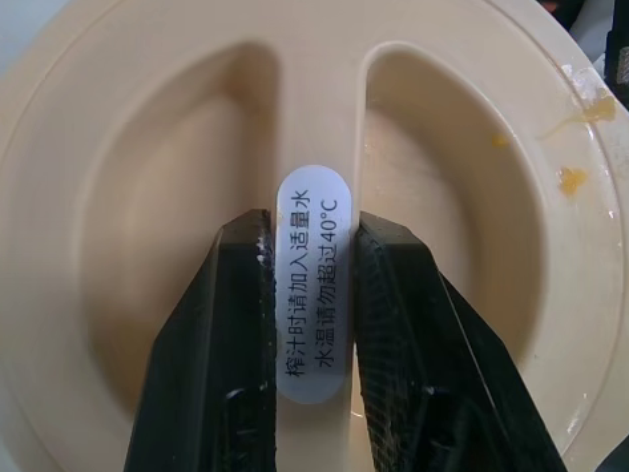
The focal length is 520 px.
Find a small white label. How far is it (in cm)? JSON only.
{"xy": [309, 281], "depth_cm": 8.9}
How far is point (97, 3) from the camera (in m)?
0.102
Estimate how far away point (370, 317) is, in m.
0.080
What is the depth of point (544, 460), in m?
0.055
